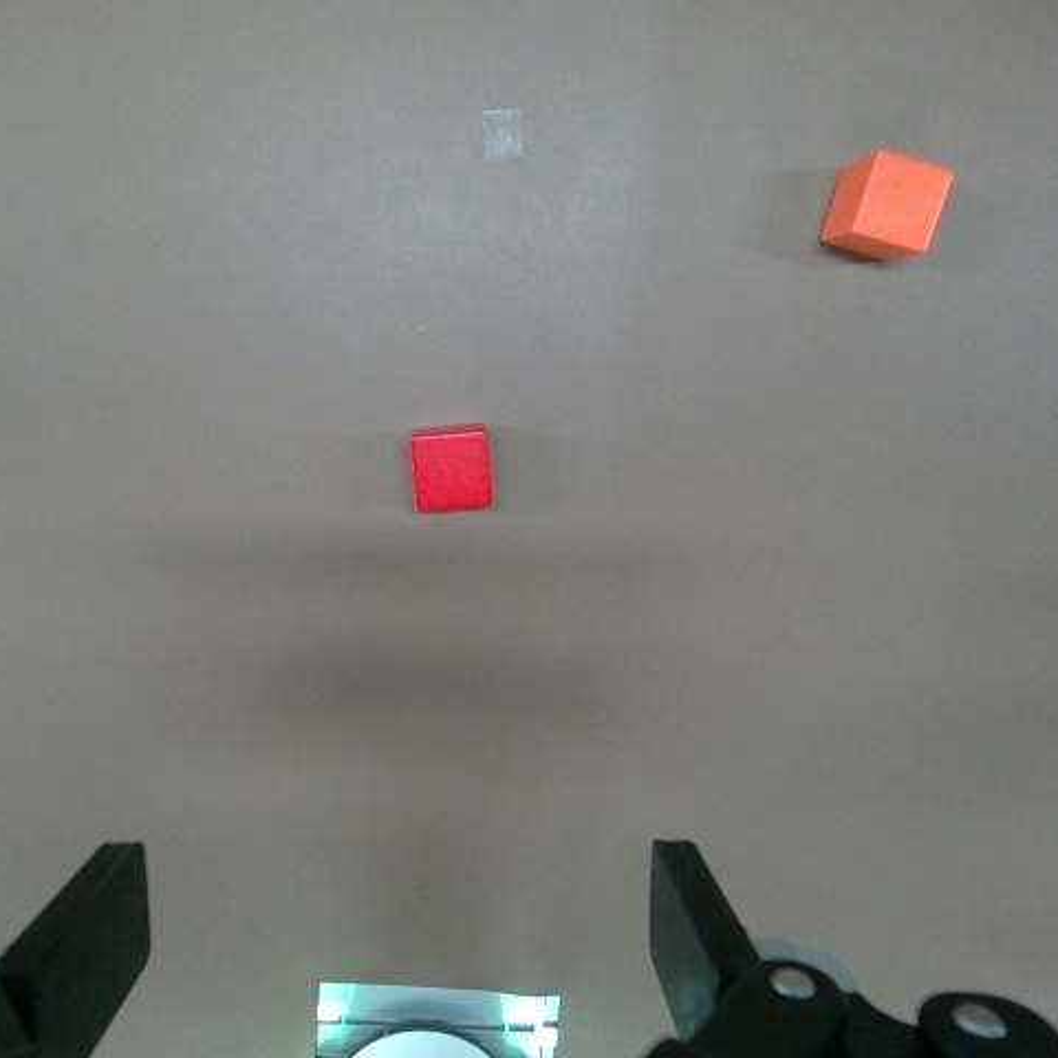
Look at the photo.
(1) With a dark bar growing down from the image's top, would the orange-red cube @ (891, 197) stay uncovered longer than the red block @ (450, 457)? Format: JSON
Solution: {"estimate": "no"}
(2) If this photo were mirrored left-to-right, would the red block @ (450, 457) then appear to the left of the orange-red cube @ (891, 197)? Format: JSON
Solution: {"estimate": "no"}
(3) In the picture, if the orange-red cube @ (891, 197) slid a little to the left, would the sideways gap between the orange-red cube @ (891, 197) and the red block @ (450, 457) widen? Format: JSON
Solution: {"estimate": "no"}
